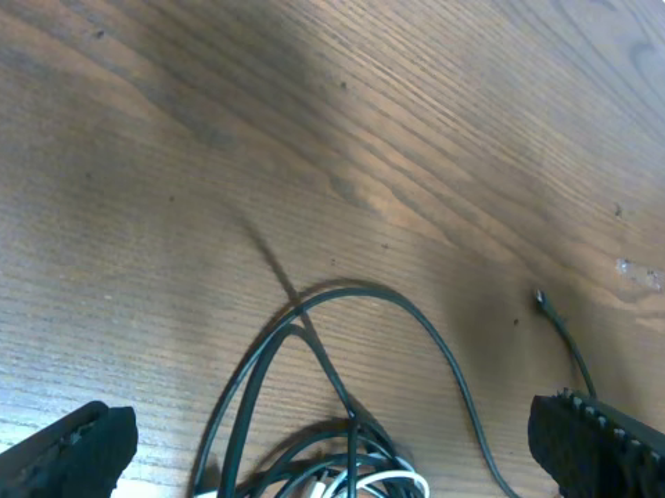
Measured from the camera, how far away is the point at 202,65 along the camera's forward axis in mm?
221

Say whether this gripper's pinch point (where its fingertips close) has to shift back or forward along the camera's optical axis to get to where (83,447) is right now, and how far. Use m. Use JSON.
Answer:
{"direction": "back", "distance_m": 0.021}

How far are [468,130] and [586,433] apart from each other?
27.4 cm

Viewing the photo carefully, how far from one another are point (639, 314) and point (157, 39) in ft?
1.557

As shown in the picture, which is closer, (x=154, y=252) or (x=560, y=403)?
(x=560, y=403)

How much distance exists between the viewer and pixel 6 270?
0.586ft

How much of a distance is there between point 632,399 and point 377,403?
304mm

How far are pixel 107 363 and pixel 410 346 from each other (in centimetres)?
17.6

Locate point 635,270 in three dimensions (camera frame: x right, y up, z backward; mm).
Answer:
(295, -21, -435)

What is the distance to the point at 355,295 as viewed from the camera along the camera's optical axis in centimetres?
26.5

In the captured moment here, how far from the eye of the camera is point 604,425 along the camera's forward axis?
7.2cm

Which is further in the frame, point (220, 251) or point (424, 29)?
point (424, 29)

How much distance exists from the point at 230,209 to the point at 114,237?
0.056 metres

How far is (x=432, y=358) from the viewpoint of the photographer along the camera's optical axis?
29.8cm

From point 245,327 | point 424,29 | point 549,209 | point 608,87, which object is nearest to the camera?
point 245,327

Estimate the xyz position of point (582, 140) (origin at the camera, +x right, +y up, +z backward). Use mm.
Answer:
(219, 95, -391)

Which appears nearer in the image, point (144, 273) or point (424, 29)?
point (144, 273)

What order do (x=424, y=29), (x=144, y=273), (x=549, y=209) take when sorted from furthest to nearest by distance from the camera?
1. (x=549, y=209)
2. (x=424, y=29)
3. (x=144, y=273)

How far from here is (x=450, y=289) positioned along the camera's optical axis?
0.307 metres

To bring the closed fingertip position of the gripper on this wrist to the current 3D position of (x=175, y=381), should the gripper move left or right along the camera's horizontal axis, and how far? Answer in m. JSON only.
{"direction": "left", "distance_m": 0.073}

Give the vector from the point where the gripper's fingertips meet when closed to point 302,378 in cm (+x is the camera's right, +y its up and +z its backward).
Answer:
(-1.5, -3.7, -15.2)

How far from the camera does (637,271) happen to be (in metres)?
0.437

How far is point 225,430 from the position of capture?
224mm

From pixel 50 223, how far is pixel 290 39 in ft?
0.504

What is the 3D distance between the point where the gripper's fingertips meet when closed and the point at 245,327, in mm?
142

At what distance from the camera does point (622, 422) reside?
0.071 metres

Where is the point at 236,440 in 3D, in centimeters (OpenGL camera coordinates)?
(-4.8, -9.6, -22.4)
